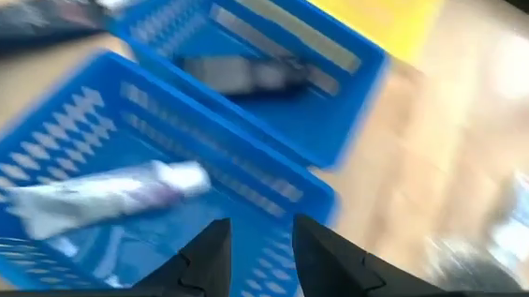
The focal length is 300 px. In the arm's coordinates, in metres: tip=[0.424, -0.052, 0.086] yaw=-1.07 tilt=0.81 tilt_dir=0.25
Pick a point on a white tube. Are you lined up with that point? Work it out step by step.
White tube: pixel (108, 198)
Spot straight below the gripper: (212, 260)
Gap right in the picture ≈ -0.063 m
Gap up in the picture ≈ 0.027 m
Picture right, in the arm's axes = (cos(yaw), sin(yaw)) = (cos(-1.07), sin(-1.07)) = (0.480, -0.877)
Picture up, in the arm's axes = (-sin(yaw), cos(yaw)) = (0.877, 0.480)
Move = gap right * picture right + gap up * picture up = -0.063 * (0.480, -0.877) + 0.027 * (0.877, 0.480) = (-0.007, 0.068) m
New position = tip + move = (0.424, -0.052) + (-0.007, 0.068) = (0.417, 0.016) m
Length of the move = sqrt((-0.007)^2 + 0.068^2) = 0.068 m
Lined up (within 0.02 m)? 0.068 >= 0.02, so no
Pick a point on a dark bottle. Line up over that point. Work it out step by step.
Dark bottle: pixel (248, 75)
Spot straight below the gripper: (212, 260)
Gap right in the picture ≈ 0.020 m
Gap up in the picture ≈ 0.130 m
Picture right, in the arm's axes = (cos(yaw), sin(yaw)) = (cos(-1.07), sin(-1.07)) = (0.480, -0.877)
Picture up, in the arm's axes = (-sin(yaw), cos(yaw)) = (0.877, 0.480)
Move = gap right * picture right + gap up * picture up = 0.020 * (0.480, -0.877) + 0.130 * (0.877, 0.480) = (0.124, 0.045) m
New position = tip + move = (0.424, -0.052) + (0.124, 0.045) = (0.548, -0.007) m
Length of the move = sqrt(0.124^2 + 0.045^2) = 0.132 m
Lined up before the move (within 0.02 m)? 0.132 >= 0.02, so no
